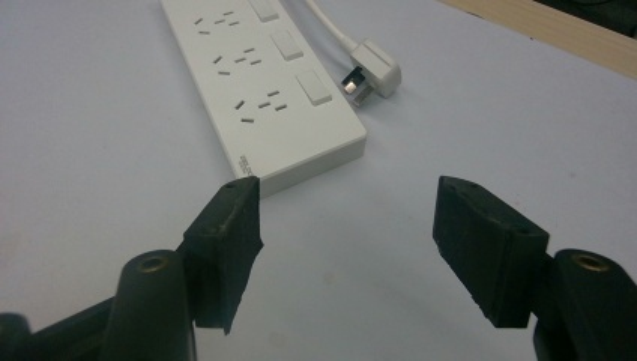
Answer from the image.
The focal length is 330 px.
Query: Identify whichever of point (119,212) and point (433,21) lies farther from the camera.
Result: Point (433,21).
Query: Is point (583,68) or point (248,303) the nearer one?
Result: Point (248,303).
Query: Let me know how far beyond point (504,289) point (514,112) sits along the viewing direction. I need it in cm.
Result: 17.9 centimeters.
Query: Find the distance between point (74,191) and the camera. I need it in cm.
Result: 20.6 centimeters.
